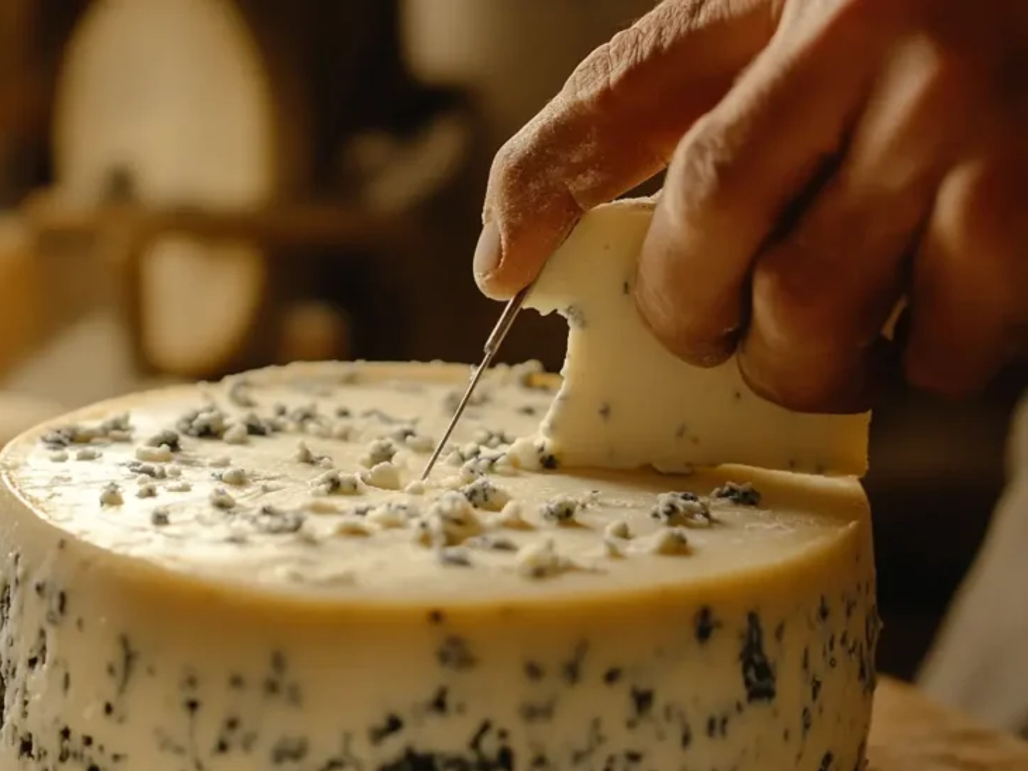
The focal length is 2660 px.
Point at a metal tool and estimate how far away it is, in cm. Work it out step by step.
Position in the image: (479, 369)
Edge pixels: (423, 479), (524, 288)
Apparent span = √((524 − 423)² + (479 − 288)²) = 216 px
True span ≈ 5.6 cm
Depth = focal length × true span / apparent span = 2660 × 5.6 / 216 = 69.0 cm
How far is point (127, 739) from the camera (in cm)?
63.1
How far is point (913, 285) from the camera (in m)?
0.62
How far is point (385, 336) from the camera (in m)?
1.33
